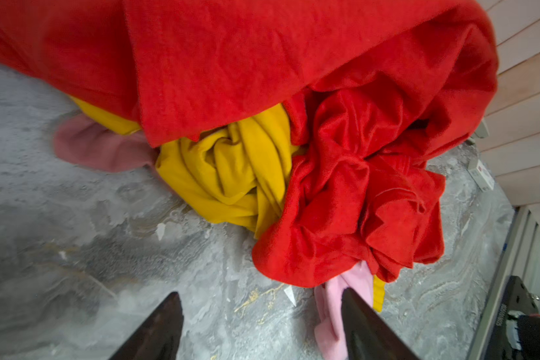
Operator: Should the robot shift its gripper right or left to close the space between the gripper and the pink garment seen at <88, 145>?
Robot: left
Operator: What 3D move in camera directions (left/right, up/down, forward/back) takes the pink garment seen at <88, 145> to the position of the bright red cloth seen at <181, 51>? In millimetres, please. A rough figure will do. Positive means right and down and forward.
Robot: (88, -39, -50)
